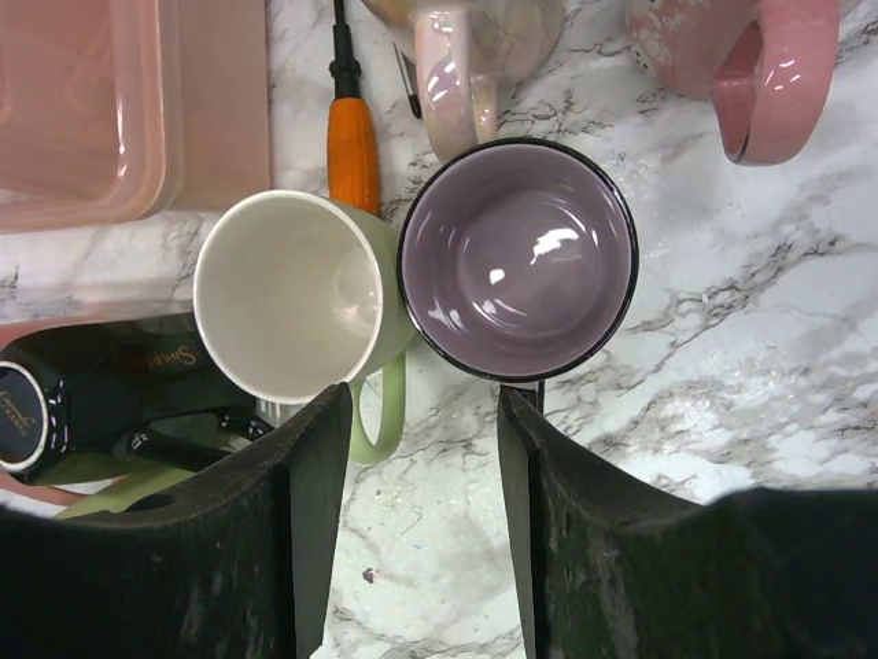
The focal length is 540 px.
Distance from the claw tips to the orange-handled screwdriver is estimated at 174 millimeters.
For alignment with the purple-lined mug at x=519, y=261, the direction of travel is right.
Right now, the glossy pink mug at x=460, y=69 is 116 millimeters from the gripper tips.
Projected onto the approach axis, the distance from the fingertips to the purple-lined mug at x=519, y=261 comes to 124 millimeters.
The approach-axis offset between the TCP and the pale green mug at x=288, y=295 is 96 millimeters.
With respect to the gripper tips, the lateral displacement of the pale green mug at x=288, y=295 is 66 millimeters to the left.
